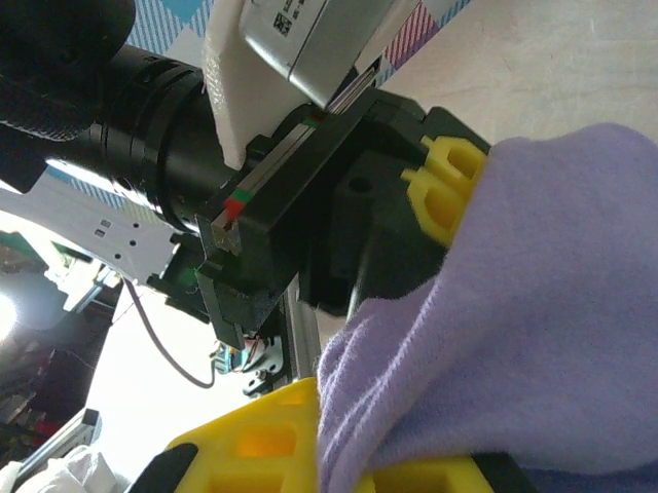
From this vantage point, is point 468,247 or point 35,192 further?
point 35,192

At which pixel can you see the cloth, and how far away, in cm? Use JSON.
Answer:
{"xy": [535, 339], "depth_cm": 6.9}

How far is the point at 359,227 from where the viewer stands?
106 millimetres

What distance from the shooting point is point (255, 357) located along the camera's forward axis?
47.1 cm

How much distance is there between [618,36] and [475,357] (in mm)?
405

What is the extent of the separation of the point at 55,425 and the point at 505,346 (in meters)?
3.365

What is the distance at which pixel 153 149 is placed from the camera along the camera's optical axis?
12.9 centimetres

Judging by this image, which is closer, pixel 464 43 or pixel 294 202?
pixel 294 202

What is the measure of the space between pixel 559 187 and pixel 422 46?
2.088 ft

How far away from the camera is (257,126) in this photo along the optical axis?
0.118 meters

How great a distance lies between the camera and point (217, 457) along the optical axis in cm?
6.1

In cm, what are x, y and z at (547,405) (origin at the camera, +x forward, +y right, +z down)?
(6.5, 3.6, 2.5)

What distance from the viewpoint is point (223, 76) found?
0.324ft

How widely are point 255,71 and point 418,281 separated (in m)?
0.069

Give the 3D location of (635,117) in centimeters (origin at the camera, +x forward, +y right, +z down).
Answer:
(29.2, 22.8, -9.5)

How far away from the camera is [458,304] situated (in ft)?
0.212

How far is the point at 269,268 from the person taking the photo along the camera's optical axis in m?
0.099

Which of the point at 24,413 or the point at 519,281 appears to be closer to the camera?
the point at 519,281
